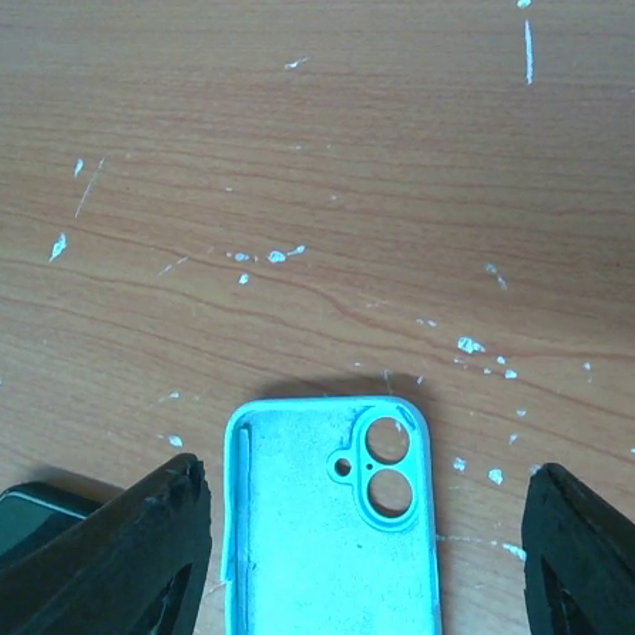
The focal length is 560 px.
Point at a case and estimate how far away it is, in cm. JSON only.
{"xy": [316, 563], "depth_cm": 19.4}
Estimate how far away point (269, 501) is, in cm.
20.3
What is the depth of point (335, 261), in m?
0.21
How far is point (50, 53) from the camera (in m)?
0.27
